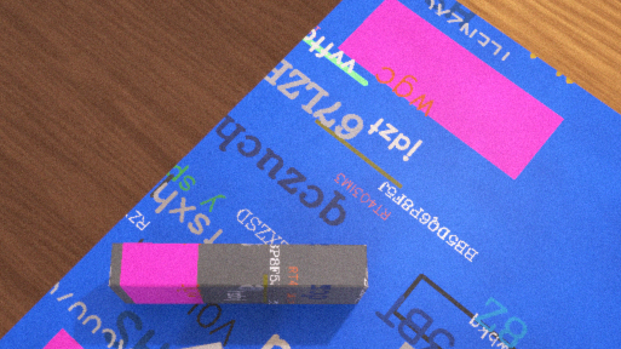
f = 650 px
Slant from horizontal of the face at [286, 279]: 3°
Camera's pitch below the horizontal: 67°
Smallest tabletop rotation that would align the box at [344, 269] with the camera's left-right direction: 1°
